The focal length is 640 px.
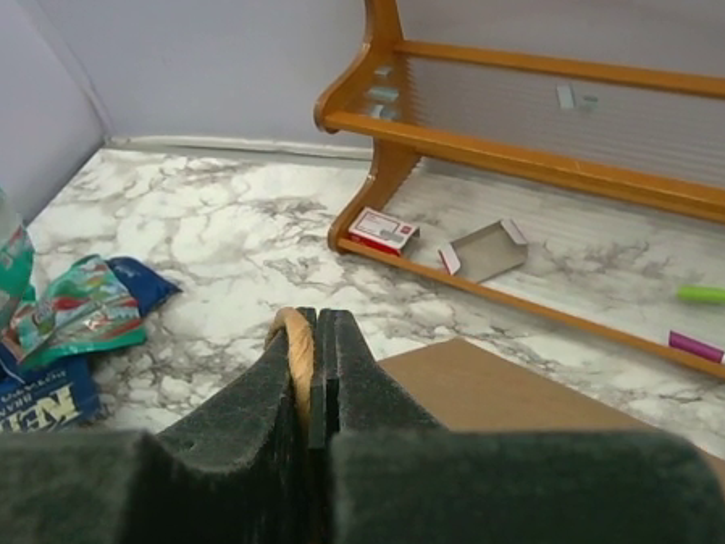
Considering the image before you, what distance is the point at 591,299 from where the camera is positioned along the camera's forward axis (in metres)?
0.59

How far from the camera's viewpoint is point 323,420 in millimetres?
85

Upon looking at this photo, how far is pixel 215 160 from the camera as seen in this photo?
87.5 cm

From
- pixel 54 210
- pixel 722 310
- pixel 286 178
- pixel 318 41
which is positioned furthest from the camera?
pixel 54 210

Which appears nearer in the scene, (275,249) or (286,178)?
(275,249)

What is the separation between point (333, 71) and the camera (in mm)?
737

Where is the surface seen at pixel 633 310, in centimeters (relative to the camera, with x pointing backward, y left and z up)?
(-56.9, -24.0, -3.4)

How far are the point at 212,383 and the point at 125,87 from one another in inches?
20.17

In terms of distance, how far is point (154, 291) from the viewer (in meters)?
0.70

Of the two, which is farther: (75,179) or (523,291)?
(75,179)

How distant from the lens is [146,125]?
0.96 metres

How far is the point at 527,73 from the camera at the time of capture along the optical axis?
22.86 inches

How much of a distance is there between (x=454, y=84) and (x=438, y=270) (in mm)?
188

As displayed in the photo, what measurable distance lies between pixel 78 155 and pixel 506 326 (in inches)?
28.45

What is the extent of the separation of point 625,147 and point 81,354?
542mm

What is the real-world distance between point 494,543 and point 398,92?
61.6 centimetres

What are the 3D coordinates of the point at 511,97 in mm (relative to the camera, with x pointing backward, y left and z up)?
(-584, -137, 162)

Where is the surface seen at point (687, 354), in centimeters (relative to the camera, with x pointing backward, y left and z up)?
(-50.8, -25.6, -6.5)

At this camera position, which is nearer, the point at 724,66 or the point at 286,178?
the point at 724,66

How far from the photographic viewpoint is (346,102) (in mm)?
604

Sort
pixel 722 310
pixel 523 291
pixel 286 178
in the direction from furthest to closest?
pixel 286 178
pixel 523 291
pixel 722 310

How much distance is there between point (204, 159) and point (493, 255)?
1.494ft

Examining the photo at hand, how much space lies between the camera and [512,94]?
0.58 meters
